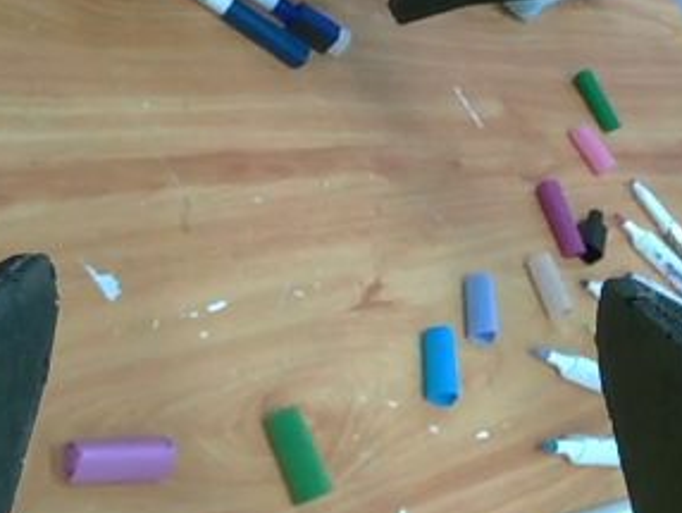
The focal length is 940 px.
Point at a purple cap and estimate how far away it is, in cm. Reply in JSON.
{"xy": [98, 459], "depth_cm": 26.0}
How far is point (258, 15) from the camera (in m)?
0.408
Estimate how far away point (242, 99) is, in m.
0.390
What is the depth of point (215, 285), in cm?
33.1
